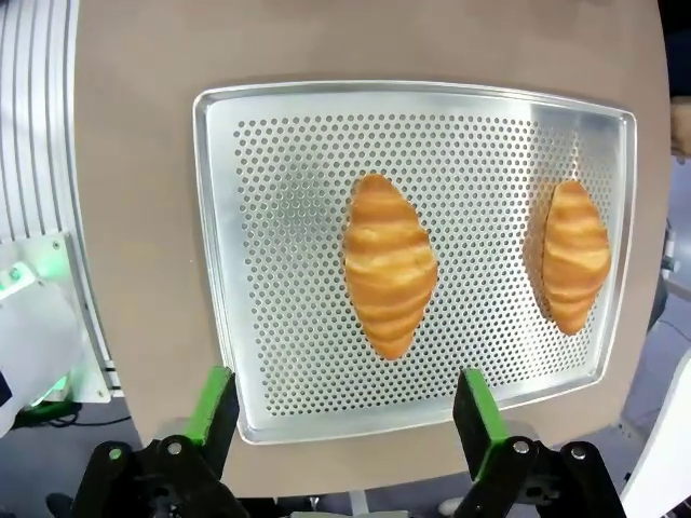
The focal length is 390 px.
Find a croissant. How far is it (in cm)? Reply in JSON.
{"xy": [390, 256], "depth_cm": 26.7}
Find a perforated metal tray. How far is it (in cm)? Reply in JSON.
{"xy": [478, 155], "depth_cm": 29.9}
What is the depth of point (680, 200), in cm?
136.2
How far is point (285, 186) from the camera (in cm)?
28.9
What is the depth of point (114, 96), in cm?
24.8
